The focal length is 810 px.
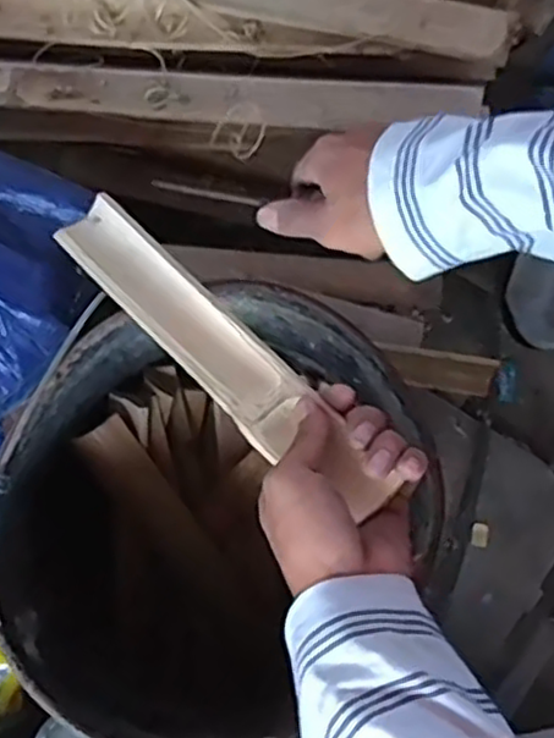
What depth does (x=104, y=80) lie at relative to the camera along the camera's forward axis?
2.278 ft

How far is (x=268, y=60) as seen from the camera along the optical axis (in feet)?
2.342

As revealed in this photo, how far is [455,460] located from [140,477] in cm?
38.3

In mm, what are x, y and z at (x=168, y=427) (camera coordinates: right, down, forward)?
(-88, 47, 647)

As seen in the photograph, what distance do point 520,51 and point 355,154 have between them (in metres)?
0.675

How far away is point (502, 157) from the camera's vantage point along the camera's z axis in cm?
38.8

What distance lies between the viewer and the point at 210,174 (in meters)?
0.800

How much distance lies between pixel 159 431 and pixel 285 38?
14.23 inches

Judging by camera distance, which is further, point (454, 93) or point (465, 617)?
point (465, 617)

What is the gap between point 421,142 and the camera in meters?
0.425

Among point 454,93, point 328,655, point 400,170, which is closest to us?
point 328,655

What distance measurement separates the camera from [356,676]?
365mm

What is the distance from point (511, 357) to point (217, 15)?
1.569 feet

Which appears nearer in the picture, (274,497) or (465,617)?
(274,497)

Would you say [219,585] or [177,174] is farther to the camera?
[177,174]

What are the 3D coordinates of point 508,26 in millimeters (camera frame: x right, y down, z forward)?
(197, -293, 703)

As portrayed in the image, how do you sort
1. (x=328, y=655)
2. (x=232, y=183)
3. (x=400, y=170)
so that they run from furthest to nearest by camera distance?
(x=232, y=183)
(x=400, y=170)
(x=328, y=655)

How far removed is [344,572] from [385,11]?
1.687 feet

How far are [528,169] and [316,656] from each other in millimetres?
248

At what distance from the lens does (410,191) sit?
16.37 inches

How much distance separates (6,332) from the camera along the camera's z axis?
1.994ft

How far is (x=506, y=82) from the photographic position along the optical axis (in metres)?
0.814

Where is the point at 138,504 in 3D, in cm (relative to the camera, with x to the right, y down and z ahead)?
(-11.2, 11.0, 64.8)
